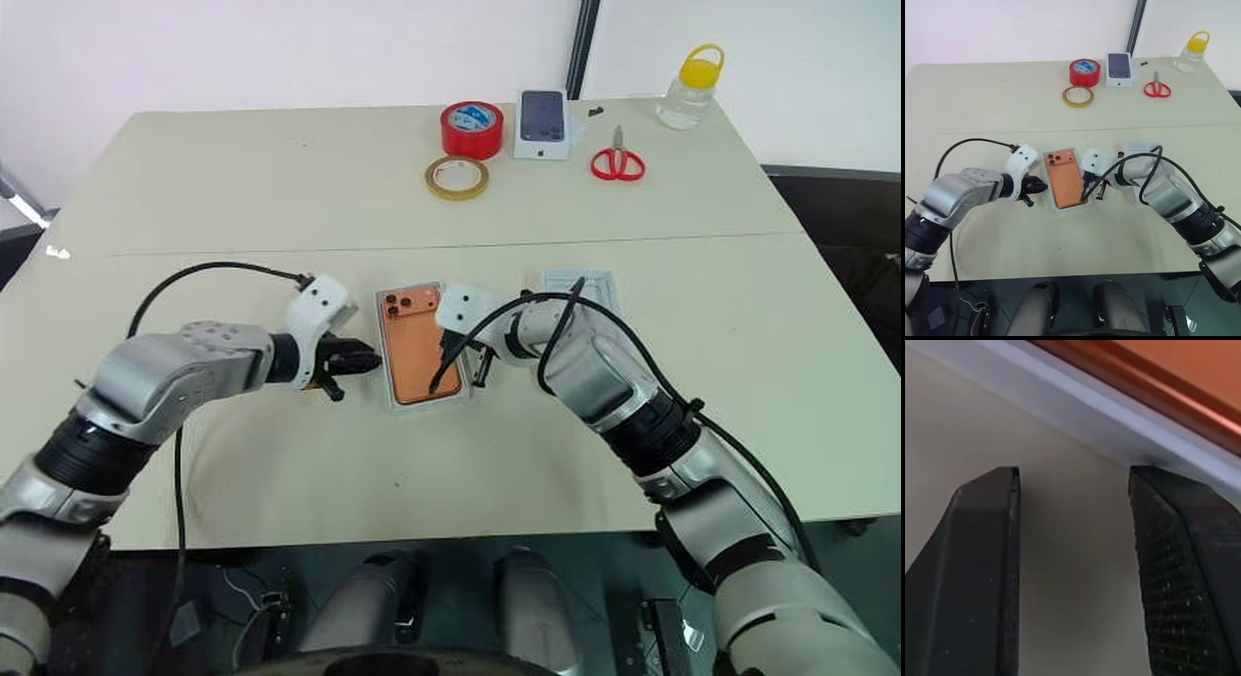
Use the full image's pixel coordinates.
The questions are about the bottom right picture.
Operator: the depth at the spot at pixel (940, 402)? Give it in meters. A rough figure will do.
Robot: 0.10 meters
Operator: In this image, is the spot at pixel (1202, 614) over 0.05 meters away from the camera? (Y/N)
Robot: Y
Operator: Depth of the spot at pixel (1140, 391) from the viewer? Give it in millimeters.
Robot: 90 millimeters
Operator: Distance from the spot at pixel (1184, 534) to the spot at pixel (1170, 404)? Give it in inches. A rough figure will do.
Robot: 1 inch
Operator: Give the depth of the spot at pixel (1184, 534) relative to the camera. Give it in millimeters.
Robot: 74 millimeters
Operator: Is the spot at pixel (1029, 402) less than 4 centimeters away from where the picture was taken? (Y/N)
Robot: N
